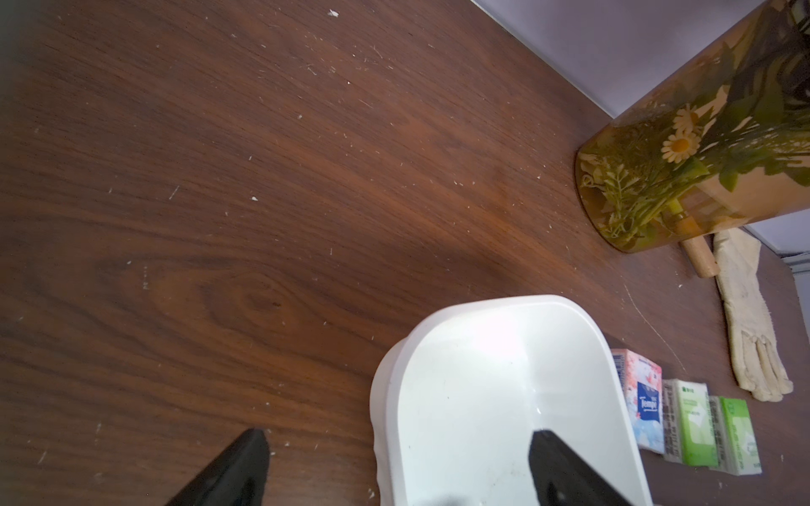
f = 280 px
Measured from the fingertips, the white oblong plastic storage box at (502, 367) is 15.4 centimetres away.
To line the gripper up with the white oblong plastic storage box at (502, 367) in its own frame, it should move 7.7 centimetres to the right and 7.6 centimetres down.
